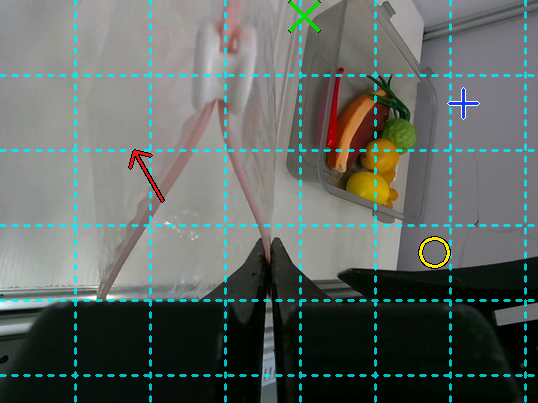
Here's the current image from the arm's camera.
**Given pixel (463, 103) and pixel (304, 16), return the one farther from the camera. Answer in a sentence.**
That would be pixel (463, 103).

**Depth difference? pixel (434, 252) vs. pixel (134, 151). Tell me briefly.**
by 0.522 m

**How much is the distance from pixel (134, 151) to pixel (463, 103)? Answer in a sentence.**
I'd say 0.864 m.

